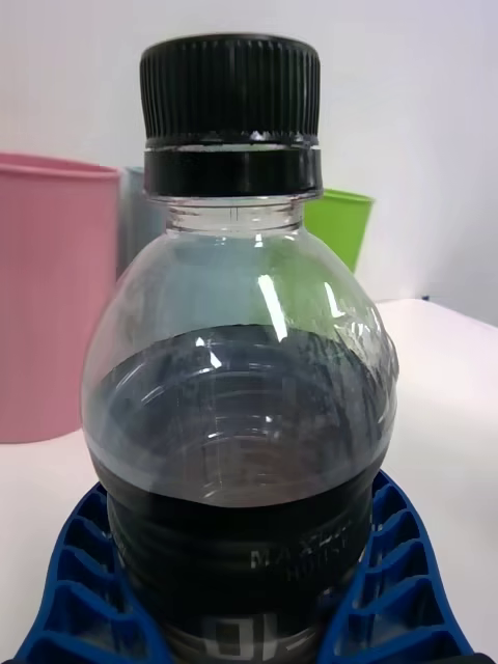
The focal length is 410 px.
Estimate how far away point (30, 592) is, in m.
0.23
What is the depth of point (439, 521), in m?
0.32
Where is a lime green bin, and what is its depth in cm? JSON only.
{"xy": [342, 223], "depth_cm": 49.9}
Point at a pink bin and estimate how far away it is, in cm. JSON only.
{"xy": [47, 297], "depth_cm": 30.3}
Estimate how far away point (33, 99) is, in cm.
40.2
